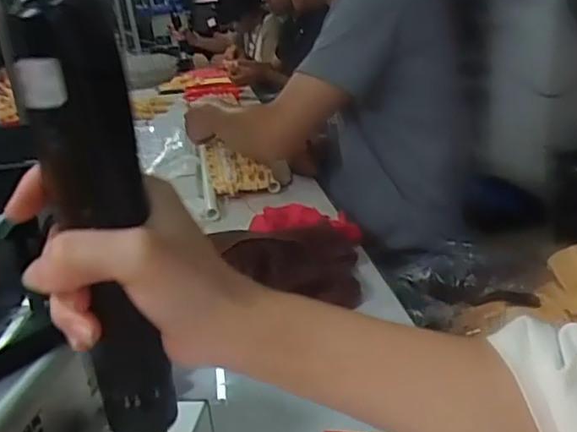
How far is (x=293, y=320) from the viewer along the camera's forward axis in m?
0.264

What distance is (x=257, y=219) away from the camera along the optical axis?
29.71 inches

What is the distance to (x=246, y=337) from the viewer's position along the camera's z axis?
256 millimetres

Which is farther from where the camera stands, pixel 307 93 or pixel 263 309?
pixel 307 93

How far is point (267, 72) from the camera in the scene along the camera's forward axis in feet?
6.527

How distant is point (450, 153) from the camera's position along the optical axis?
1189 mm

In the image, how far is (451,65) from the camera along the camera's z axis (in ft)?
3.642

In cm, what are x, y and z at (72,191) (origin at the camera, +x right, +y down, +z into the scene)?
(-8.6, -1.0, 23.5)

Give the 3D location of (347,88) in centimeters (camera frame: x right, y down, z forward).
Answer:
(9.4, -20.2, 92.0)

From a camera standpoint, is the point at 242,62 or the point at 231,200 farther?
the point at 242,62

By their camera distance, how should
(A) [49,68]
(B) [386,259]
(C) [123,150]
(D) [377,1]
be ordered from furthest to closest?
(B) [386,259] > (D) [377,1] > (C) [123,150] > (A) [49,68]

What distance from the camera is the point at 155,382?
27.9 cm

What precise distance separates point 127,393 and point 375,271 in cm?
44.3

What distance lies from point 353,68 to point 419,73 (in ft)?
0.610

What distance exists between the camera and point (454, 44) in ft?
3.561

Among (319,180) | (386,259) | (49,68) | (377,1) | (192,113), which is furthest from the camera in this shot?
(192,113)

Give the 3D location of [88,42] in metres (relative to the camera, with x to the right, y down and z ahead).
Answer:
(-0.076, -0.066, 0.226)

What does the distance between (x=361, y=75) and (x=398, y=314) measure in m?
0.459

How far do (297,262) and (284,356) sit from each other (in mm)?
355

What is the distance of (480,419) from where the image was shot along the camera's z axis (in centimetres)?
28.5

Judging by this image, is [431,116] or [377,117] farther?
[431,116]

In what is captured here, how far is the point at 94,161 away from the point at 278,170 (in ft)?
2.596

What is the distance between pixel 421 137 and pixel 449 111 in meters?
0.082
